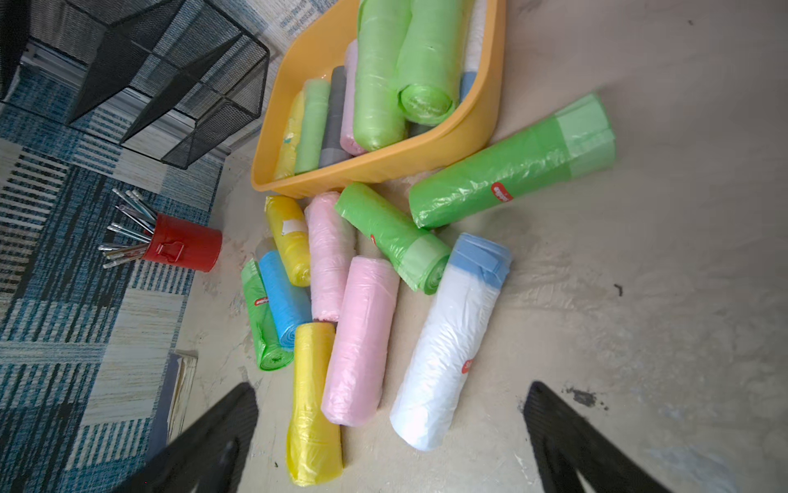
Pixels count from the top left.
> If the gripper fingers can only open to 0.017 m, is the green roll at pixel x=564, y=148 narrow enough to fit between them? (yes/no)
no
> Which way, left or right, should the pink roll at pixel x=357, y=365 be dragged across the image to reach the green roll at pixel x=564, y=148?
right
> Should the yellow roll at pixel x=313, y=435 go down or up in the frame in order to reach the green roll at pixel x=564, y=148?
up
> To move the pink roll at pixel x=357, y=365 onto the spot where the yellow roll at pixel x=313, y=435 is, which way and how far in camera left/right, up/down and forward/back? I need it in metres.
left: 0.043 m, down: 0.068 m and forward: 0.015 m
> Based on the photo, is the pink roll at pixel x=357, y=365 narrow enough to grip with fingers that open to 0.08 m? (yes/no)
yes
